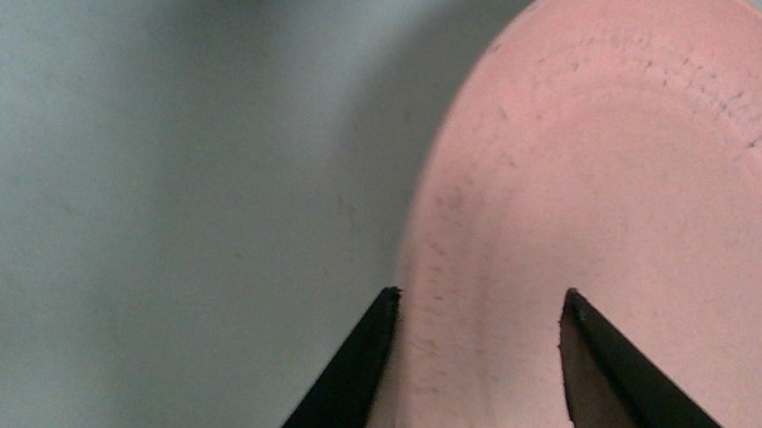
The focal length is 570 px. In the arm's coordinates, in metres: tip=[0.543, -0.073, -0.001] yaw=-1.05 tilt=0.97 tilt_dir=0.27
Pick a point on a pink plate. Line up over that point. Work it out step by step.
Pink plate: at (646, 250)
Where the gripper would land: (355, 338)
Offset right in the image ≈ 0.100 m
Offset up in the image ≈ 0.033 m
Image right, in the arm's axes = (cos(yaw), sin(yaw)) = (cos(-1.05), sin(-1.05)) = (0.498, -0.867)
Image up, in the arm's axes = (-sin(yaw), cos(yaw)) = (0.867, 0.498)
Move = offset right × image right + offset up × image up = 0.100 × (0.498, -0.867) + 0.033 × (0.867, 0.498) = (0.078, -0.070) m
New position = tip + move = (0.543, -0.073) + (0.078, -0.070) = (0.621, -0.143) m
Distance to move = √(0.078² + (-0.070)²) = 0.105 m
Already lined up (within 0.02 m)? 0.105 ≥ 0.02, so no
